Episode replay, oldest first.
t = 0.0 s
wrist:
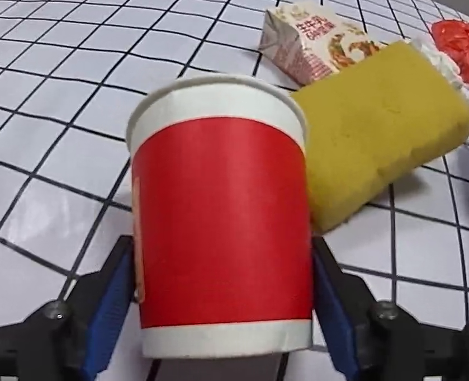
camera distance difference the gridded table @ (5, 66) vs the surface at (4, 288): 0.087 meters
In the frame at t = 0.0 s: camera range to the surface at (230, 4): 0.289 meters
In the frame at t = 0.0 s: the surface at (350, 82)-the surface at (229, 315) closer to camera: The surface at (229, 315)
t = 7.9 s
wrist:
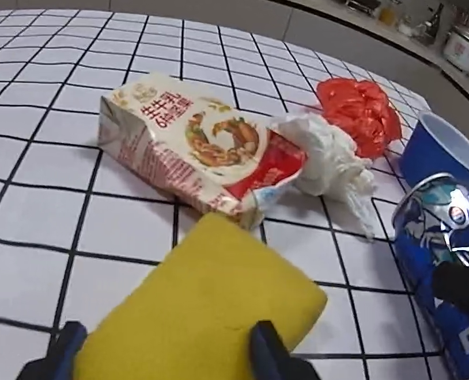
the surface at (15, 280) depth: 0.122 meters
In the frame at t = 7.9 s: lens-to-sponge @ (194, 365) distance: 0.099 meters
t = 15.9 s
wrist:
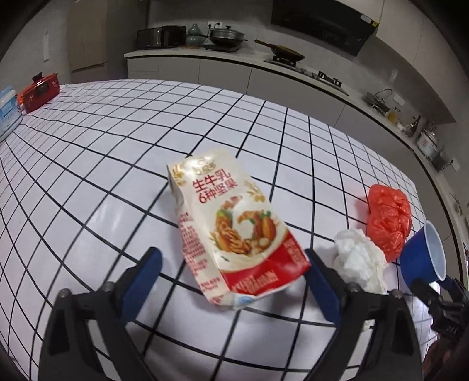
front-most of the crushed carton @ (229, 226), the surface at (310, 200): The crushed carton @ (229, 226)
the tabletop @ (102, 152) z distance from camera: 0.168 meters
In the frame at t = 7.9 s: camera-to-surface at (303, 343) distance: 0.143 meters
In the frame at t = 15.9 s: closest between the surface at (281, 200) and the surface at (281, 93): The surface at (281, 200)
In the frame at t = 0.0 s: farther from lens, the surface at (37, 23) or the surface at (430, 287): The surface at (37, 23)
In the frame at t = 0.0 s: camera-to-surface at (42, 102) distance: 0.186 meters
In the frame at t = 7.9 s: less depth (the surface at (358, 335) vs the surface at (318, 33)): The surface at (358, 335)
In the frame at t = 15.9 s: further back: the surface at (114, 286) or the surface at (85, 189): The surface at (85, 189)
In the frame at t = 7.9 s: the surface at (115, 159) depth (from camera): 0.193 meters
